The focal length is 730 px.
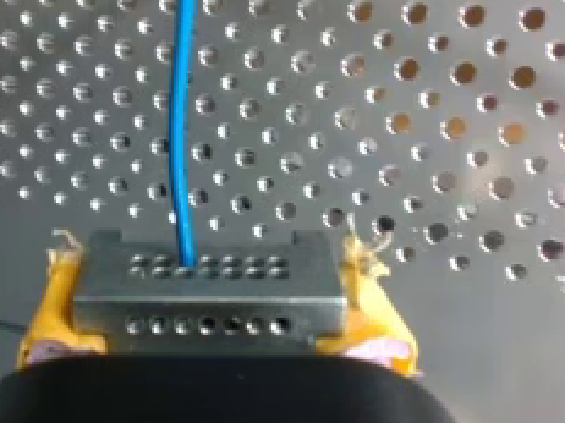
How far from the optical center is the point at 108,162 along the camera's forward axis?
1.077 ft

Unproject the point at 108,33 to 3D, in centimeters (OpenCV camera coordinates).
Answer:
(-7.6, -7.8, 31.8)

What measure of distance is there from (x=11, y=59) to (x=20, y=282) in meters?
0.108

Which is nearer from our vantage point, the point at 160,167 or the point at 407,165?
the point at 407,165

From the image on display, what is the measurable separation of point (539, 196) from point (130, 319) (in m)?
0.205

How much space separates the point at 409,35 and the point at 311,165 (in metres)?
0.061

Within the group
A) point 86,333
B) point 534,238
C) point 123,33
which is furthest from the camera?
point 123,33

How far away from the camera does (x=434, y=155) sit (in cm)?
28.9

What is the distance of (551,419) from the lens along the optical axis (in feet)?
0.958

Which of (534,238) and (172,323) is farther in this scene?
(534,238)

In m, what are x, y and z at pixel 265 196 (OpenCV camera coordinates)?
(-0.007, -0.006, 0.310)

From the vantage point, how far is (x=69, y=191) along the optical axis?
0.336m

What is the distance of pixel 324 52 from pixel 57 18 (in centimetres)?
12.3

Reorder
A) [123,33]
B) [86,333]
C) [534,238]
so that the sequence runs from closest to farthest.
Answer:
[86,333] < [534,238] < [123,33]

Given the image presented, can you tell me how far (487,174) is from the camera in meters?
0.285

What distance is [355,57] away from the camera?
29.2cm

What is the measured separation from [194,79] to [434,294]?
133mm

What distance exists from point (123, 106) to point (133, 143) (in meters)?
0.017

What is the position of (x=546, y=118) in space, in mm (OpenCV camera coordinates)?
(94, -33, 277)

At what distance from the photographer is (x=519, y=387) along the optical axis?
293 millimetres

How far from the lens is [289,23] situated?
29.6 centimetres

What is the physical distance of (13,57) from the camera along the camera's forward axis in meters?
0.333

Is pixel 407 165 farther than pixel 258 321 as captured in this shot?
Yes
